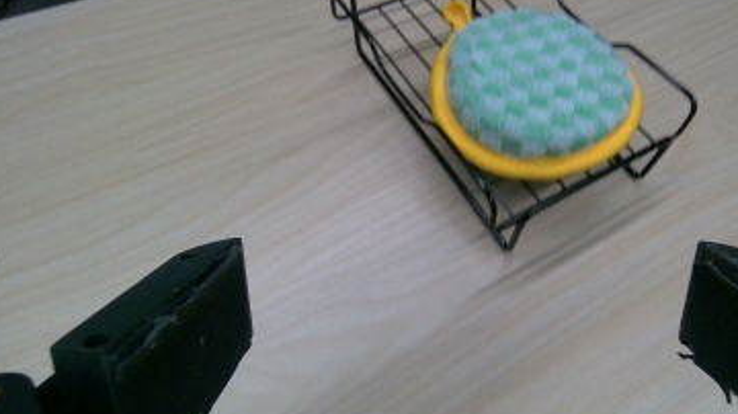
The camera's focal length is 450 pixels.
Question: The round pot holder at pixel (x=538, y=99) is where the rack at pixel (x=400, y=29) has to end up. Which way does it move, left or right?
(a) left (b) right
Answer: b

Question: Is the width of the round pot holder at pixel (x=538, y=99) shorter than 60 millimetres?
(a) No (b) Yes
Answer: a

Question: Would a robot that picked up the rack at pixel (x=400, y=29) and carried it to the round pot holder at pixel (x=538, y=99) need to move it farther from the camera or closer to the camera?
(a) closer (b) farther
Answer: a

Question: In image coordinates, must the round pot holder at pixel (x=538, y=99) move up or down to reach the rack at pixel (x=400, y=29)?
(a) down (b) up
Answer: b

